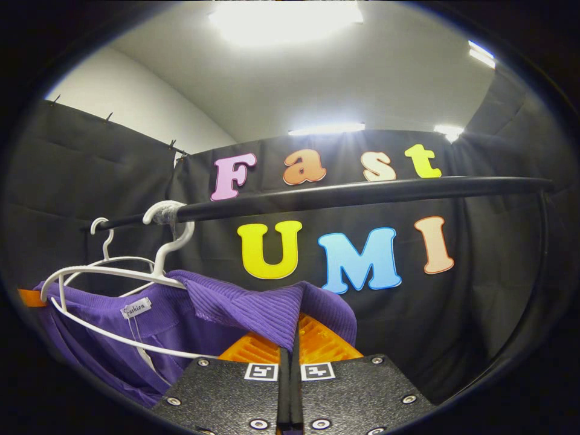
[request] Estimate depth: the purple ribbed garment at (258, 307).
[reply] 11.0 cm
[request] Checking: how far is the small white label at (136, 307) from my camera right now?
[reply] 11.8 cm
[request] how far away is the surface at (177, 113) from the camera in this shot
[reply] 176.7 cm
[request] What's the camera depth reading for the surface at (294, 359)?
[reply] 7.3 cm
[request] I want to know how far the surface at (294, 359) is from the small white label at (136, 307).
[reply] 15.4 cm
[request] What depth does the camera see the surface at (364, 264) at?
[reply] 73.9 cm
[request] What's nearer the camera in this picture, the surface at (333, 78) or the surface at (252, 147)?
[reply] the surface at (252, 147)
